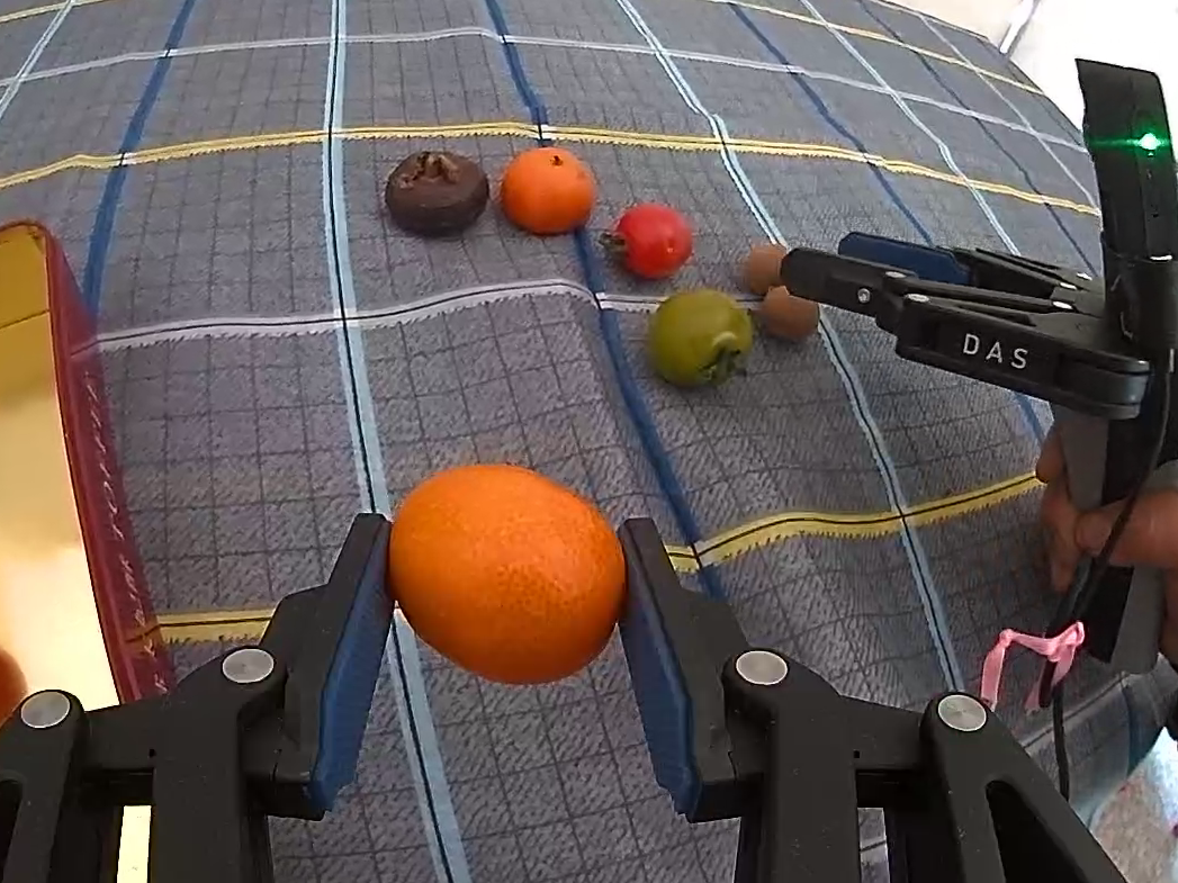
Q1. Would the red fruit located at (652, 240) make it through a 5 cm-wide passage?
A1. Yes

Q2. Could you work out the distance between the green fruit located at (701, 331) and the red fruit located at (652, 240)? Report lengths in centimetres. Digits only.
A2. 5.2

Q3. 6.6 cm of clearance, enough for the green fruit located at (701, 331)?
A3. Yes

Q4. Please work out how wide the orange fruit located at (501, 565) is. Report lengths in centimetres. Digits only.
A4. 3.8

